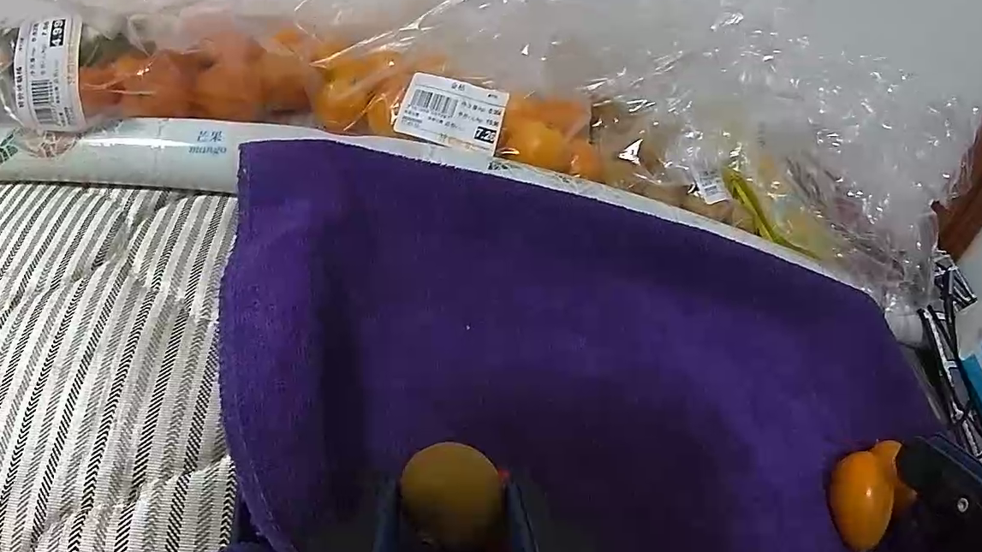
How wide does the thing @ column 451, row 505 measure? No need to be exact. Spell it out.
one inch

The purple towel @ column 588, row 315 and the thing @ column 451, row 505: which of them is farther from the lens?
the purple towel

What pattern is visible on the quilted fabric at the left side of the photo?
Grey, black and off-white stripes

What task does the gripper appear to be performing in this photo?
Picking up or placing fruit

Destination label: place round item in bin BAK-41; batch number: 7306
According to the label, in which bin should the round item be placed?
Bin BAK-41

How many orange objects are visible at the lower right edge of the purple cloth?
Two

